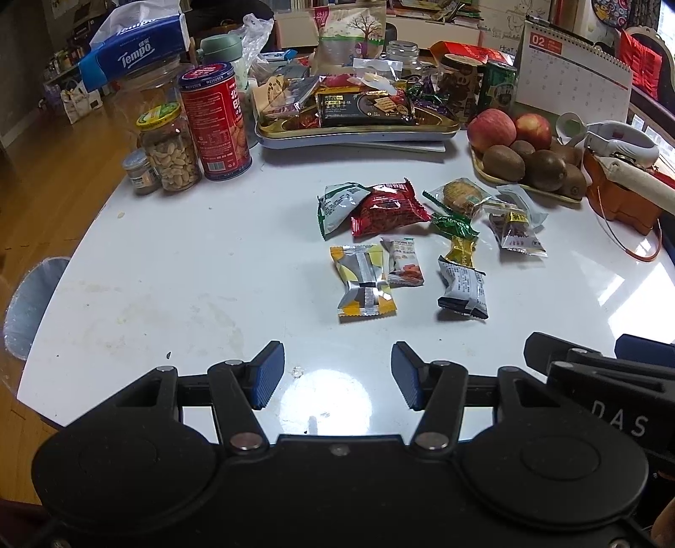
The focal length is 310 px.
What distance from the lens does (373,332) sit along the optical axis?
0.252m

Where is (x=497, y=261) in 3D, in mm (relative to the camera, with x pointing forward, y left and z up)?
(293, -160, 16)

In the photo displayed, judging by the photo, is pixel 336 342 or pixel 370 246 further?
pixel 370 246

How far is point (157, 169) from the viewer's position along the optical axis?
0.338 metres

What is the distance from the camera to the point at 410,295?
0.272 metres

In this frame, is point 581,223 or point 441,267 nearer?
point 441,267

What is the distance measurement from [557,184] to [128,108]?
601 millimetres

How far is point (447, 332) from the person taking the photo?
250 mm

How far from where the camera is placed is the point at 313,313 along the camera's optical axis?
0.263 meters

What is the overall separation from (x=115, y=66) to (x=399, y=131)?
39.1 cm

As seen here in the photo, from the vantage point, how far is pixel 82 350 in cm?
23.5

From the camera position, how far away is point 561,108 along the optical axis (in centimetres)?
37.5

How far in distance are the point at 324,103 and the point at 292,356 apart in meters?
0.312

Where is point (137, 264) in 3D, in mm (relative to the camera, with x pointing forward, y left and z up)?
(302, 230, 16)

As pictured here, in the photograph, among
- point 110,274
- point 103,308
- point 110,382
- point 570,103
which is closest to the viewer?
point 110,382

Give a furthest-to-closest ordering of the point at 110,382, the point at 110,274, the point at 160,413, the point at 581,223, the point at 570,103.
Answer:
the point at 570,103, the point at 581,223, the point at 110,274, the point at 110,382, the point at 160,413

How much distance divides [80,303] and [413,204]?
1.276 ft

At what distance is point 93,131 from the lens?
137.4 cm

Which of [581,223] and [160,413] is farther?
[581,223]

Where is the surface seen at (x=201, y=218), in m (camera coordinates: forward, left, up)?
(0.341, 0.164, 0.070)

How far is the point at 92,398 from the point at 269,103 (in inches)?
16.47

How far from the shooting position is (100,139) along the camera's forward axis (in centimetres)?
126.3

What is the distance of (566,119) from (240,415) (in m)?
0.575
